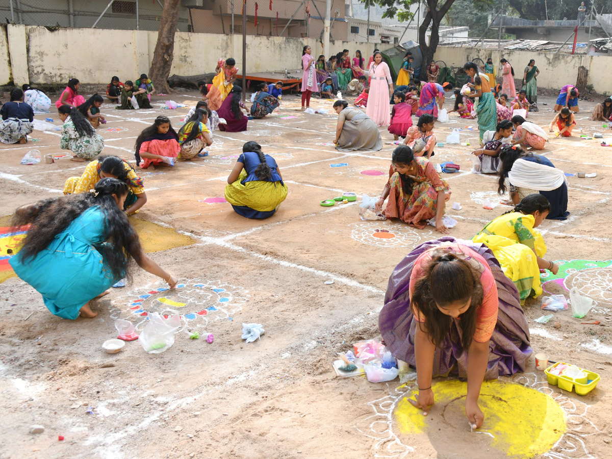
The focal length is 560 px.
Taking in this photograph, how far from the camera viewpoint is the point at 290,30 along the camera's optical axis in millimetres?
26359

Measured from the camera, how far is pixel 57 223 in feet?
12.3

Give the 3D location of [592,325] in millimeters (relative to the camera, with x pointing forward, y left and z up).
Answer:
(3826, -1965, -656)

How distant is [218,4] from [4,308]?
865 inches

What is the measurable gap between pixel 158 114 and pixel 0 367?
11.6 metres

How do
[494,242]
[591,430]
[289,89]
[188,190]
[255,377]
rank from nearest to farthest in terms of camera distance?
[591,430], [255,377], [494,242], [188,190], [289,89]

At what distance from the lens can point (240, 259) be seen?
5.05 m

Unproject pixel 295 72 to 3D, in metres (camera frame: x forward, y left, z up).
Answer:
(21.47, 0.40, 6.04)

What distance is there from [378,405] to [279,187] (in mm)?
3640

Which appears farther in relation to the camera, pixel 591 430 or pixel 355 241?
pixel 355 241

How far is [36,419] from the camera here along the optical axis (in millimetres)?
2844

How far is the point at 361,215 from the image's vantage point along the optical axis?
6.28 m

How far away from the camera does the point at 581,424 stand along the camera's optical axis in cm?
274

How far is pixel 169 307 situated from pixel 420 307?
2.19 m

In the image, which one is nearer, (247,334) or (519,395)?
(519,395)

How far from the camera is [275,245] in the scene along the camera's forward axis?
543 centimetres

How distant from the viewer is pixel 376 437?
268 cm

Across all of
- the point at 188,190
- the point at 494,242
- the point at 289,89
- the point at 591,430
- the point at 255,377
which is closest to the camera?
the point at 591,430

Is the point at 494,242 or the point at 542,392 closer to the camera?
the point at 542,392

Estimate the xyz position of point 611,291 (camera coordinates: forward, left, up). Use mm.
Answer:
(4348, -2383, -483)

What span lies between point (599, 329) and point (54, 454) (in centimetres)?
338

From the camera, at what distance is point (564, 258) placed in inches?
200

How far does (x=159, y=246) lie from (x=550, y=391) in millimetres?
3652
